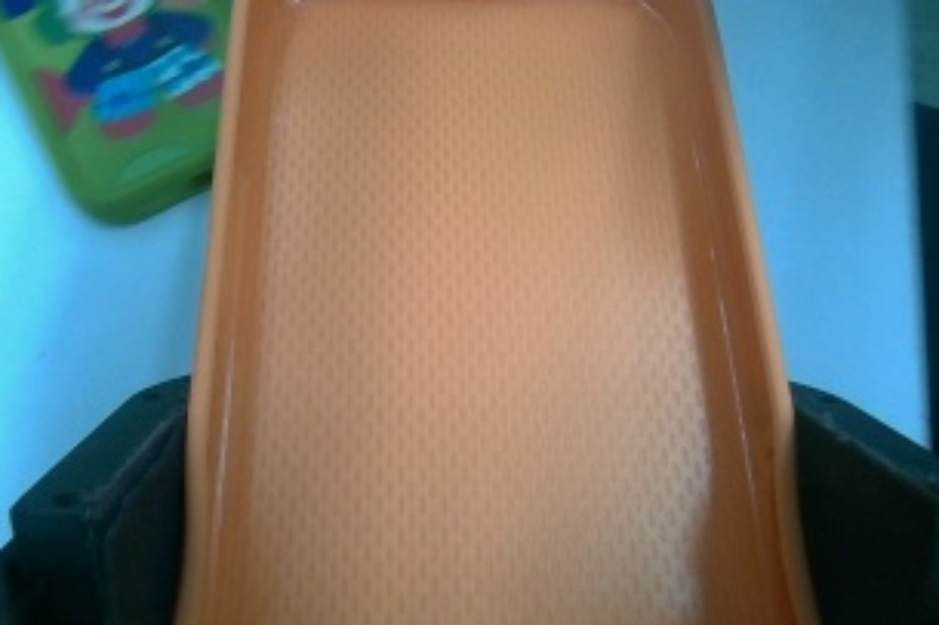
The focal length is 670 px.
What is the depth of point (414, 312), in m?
0.089
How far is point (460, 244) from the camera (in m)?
0.093
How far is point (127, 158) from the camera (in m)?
0.198
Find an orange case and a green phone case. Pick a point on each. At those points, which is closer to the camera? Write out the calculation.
Orange case: pixel (494, 521), depth: about 8.0 cm
Green phone case: pixel (112, 60), depth: about 20.8 cm
Compare the depths: 8.0 < 20.8
Answer: orange case
